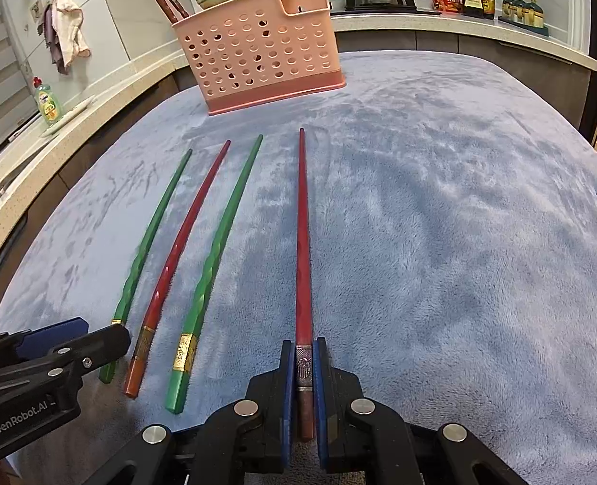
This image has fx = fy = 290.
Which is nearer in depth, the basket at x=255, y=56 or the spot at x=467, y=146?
The spot at x=467, y=146 is in front.

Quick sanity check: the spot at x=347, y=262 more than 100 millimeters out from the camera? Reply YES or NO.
YES.

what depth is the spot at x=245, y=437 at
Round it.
6 centimeters from the camera.

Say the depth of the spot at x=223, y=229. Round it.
Maybe 18 centimeters.

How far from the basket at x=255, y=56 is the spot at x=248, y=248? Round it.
It comes to 26 centimeters.

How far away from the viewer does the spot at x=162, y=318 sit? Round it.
Approximately 15 centimeters.

